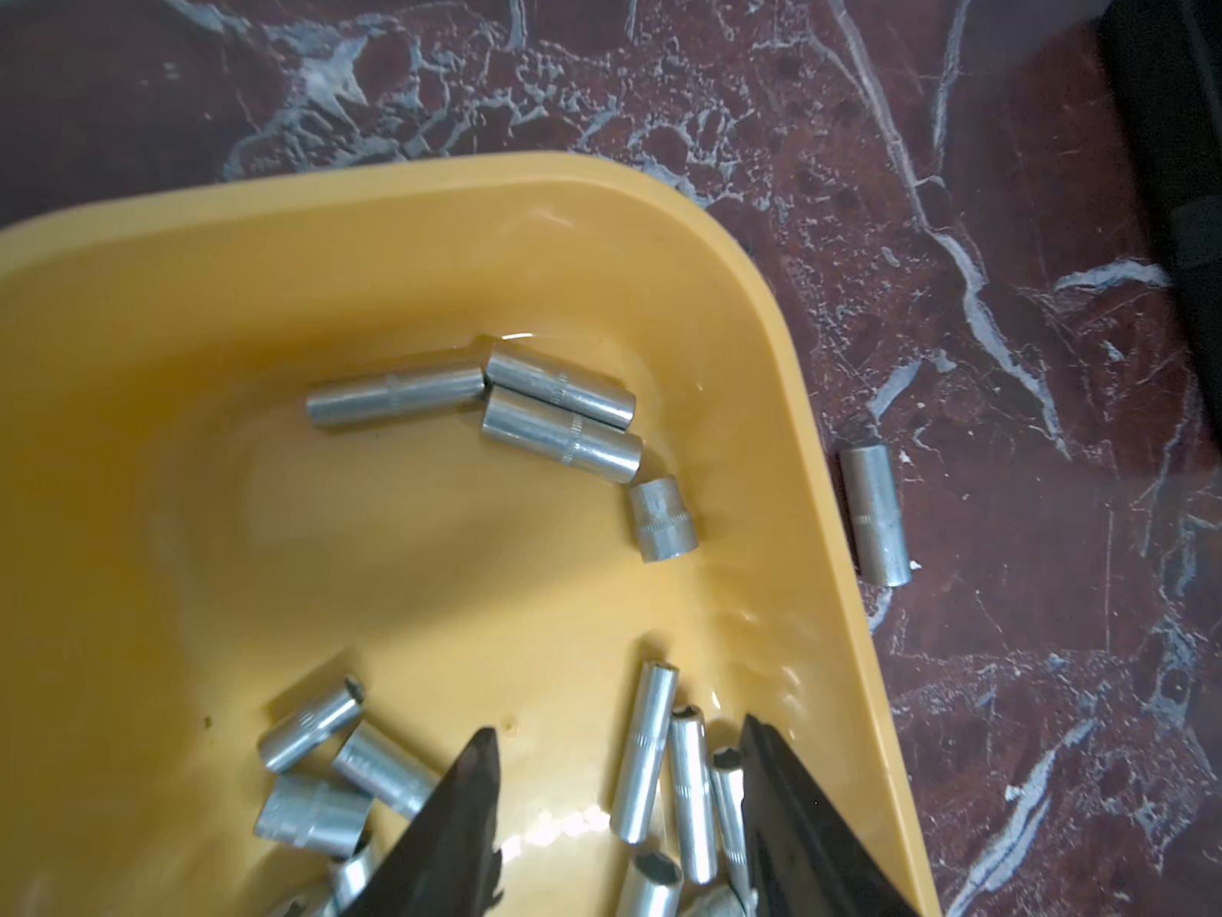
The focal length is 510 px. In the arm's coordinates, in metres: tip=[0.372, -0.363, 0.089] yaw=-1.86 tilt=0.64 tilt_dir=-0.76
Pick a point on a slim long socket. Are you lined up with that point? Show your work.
Slim long socket: at (632, 807)
Where the gripper would land if lowered straight down: (553, 652)
Error right in the image ~ 0.022 m
Error up in the image ~ -0.042 m
Image right, in the arm's axes = (cos(yaw), sin(yaw)) = (cos(-1.86), sin(-1.86)) = (-0.285, -0.958)
Image up, in the arm's axes = (-sin(yaw), cos(yaw)) = (0.958, -0.285)
Move = error right * image right + error up * image up = 0.022 * (-0.285, -0.958) + (-0.042) * (0.958, -0.285) = (-0.047, -0.009) m
Target = tip + move = (0.372, -0.363) + (-0.047, -0.009) = (0.325, -0.372) m
Length of the move = sqrt((-0.047)**2 + (-0.009)**2) = 0.048 m
Lined up (within 0.02 m)? 0.048 >= 0.02, so no
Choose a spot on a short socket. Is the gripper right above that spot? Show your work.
Short socket: at (331, 711)
Where the gripper would land if lowered straight down: (553, 652)
Error right in the image ~ -0.059 m
Error up in the image ~ -0.007 m
Image right, in the arm's axes = (cos(yaw), sin(yaw)) = (cos(-1.86), sin(-1.86)) = (-0.285, -0.958)
Image up, in the arm's axes = (-sin(yaw), cos(yaw)) = (0.958, -0.285)
Move = error right * image right + error up * image up = -0.059 * (-0.285, -0.958) + (-0.007) * (0.958, -0.285) = (0.010, 0.059) m
Target = tip + move = (0.372, -0.363) + (0.010, 0.059) = (0.382, -0.304) m
Length of the move = sqrt(0.010**2 + 0.059**2) = 0.060 m
Lined up (within 0.02 m)? 0.060 >= 0.02, so no
